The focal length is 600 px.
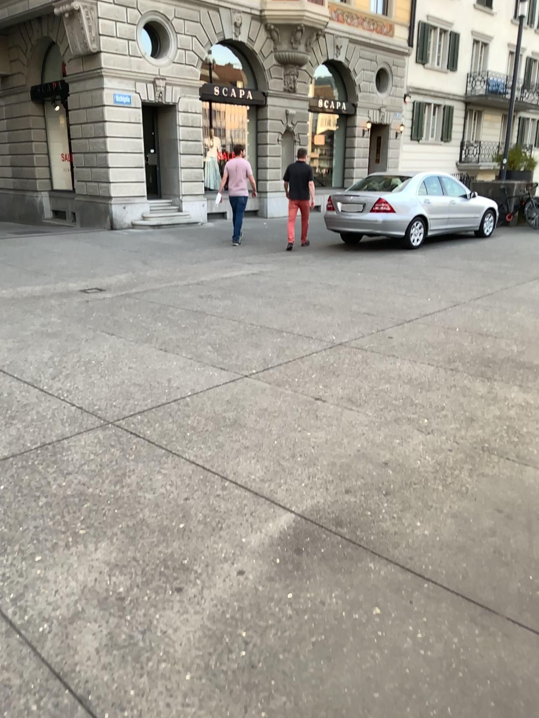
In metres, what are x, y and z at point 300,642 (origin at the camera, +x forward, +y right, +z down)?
(1.87, 0.09, 0.89)

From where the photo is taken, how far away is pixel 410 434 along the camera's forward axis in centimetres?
333

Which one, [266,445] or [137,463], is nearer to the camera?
[137,463]

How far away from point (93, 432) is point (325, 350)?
7.04ft

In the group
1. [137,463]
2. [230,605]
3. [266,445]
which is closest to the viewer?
[230,605]

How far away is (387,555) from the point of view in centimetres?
229

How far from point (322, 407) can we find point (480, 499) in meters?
1.28

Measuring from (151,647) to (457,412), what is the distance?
7.86ft

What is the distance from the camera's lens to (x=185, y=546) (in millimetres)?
2346

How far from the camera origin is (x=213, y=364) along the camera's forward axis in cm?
454

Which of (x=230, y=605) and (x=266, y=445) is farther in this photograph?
(x=266, y=445)

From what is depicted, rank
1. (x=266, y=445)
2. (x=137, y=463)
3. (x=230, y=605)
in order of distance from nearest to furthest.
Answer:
(x=230, y=605) < (x=137, y=463) < (x=266, y=445)

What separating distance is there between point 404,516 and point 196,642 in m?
1.07

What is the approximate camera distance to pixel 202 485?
9.19 feet

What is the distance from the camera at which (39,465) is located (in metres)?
3.00

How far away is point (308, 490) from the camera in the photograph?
2756mm

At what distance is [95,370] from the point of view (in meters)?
4.41

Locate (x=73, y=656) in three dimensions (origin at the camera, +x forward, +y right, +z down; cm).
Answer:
(183, -60, 92)

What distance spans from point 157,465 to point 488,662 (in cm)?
175

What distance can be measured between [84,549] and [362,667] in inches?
45.5

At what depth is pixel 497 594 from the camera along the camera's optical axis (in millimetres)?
2076

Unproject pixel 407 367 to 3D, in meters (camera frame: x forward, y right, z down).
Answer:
(4.46, 1.02, 0.08)
